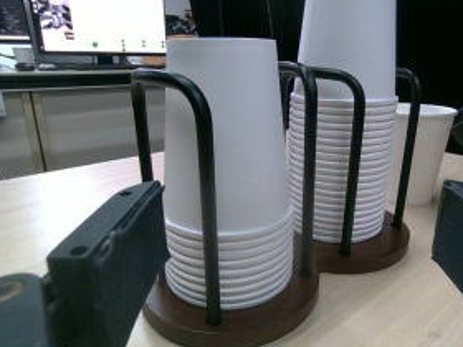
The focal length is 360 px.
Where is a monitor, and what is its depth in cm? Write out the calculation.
Position in the image: (98, 17)
Edges: (28, 22), (164, 22)
Size in the image = 164 - 28 = 136 px
Real size ≈ 62.8 cm
Distance from the camera = focal length · real size / size in the image = 360 · 62.8 / 136 = 166.2 cm
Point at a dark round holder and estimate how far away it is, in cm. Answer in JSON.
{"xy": [212, 329], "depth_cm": 17.3}
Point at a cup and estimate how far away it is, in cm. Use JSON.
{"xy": [435, 118], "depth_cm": 31.2}
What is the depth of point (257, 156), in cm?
17.1
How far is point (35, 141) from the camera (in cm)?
143.3
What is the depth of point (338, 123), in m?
0.226
